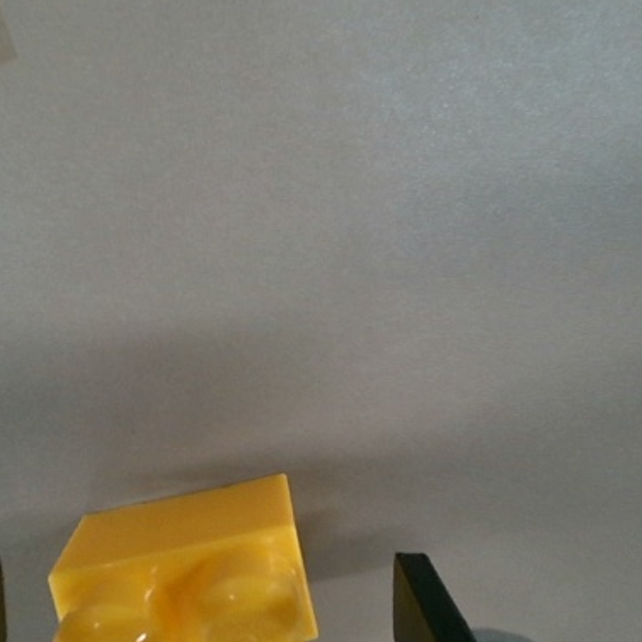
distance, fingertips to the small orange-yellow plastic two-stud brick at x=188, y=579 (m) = 0.005
